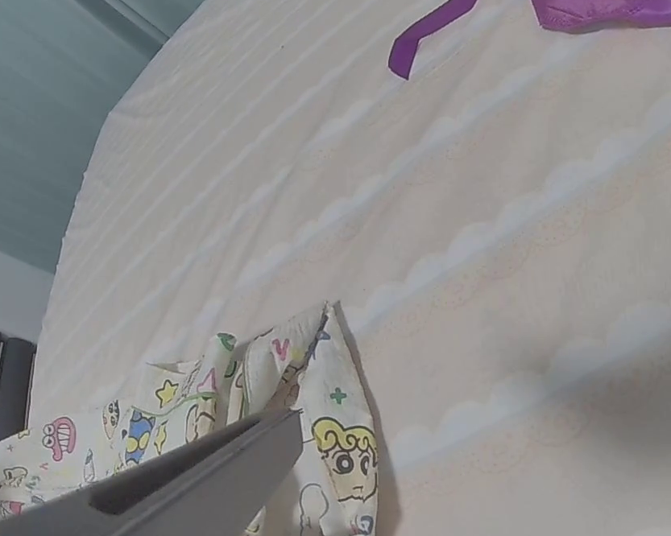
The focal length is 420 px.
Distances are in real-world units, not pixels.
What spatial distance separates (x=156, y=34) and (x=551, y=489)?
5.653ft

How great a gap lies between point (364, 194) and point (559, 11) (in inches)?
6.55

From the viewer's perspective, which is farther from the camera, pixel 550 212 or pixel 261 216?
pixel 261 216

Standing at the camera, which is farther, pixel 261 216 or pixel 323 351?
pixel 261 216

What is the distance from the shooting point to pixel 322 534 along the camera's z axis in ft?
0.60

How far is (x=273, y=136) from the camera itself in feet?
1.27

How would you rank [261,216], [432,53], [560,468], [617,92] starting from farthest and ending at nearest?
[261,216]
[432,53]
[617,92]
[560,468]

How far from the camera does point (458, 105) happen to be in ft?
0.76

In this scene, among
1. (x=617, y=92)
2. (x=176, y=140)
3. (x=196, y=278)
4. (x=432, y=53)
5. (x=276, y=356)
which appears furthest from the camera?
(x=176, y=140)

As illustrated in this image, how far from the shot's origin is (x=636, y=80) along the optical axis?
0.499 feet

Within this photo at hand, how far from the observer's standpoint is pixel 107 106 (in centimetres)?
158.6

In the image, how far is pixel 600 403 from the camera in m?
0.13

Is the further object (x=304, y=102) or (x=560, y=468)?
(x=304, y=102)

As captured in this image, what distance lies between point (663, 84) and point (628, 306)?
11.1cm

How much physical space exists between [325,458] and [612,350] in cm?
13.9

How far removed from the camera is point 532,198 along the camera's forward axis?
0.18 m

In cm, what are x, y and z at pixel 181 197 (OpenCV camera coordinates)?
(-18.5, -7.8, 50.5)

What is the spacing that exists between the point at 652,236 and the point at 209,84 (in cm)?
65.1

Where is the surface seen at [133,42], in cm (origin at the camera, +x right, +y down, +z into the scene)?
(-78.6, -76.9, 140.0)

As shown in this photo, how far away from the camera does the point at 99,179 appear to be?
1003 millimetres

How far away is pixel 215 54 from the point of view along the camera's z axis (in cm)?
68.7

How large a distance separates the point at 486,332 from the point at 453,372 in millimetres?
24

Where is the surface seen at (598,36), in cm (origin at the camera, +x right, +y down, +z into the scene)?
(13.7, -12.7, 17.3)
